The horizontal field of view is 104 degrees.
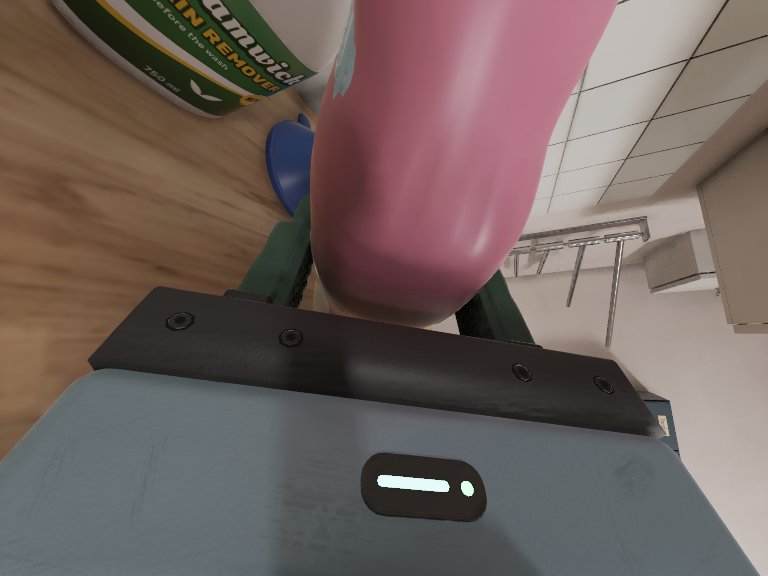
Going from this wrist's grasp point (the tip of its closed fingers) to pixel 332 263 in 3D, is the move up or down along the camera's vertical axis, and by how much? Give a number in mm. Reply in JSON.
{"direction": "down", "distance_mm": 23}

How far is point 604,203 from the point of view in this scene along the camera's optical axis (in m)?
0.671

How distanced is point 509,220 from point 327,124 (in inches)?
1.81

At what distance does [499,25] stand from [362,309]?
2.69 inches

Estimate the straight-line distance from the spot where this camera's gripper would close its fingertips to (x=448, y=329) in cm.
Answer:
152.5

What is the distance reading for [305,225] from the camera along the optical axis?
0.115 meters

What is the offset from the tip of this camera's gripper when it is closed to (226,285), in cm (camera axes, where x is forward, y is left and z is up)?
(8.2, 12.4, -2.7)

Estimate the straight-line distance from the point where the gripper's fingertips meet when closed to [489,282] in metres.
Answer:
0.059

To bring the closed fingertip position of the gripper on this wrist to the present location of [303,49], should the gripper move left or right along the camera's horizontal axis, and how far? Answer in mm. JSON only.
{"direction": "left", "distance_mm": 48}

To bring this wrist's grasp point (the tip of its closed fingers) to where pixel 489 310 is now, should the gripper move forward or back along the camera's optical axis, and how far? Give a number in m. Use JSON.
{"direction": "back", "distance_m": 0.047}

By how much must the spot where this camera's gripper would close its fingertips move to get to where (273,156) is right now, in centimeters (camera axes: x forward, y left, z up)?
(13.3, 10.7, 9.5)

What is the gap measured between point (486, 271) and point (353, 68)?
0.171 feet

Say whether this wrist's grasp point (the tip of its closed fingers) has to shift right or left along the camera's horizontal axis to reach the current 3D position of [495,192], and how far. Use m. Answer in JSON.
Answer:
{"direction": "right", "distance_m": 0.020}

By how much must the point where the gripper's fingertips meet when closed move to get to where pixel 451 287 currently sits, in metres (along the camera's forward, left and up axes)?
(-0.077, -0.015, -0.029)

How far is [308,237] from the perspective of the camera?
11.1 cm

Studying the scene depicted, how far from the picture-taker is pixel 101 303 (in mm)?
160

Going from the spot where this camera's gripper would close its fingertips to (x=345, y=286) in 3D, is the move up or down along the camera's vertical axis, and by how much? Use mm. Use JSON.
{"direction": "down", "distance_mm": 29}

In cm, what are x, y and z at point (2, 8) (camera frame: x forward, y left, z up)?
(13.8, 17.6, 12.9)

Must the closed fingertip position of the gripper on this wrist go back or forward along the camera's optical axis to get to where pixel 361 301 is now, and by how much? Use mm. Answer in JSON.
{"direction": "back", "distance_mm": 65}

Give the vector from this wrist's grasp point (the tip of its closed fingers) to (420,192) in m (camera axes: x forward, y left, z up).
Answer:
(-0.092, -0.005, -0.011)
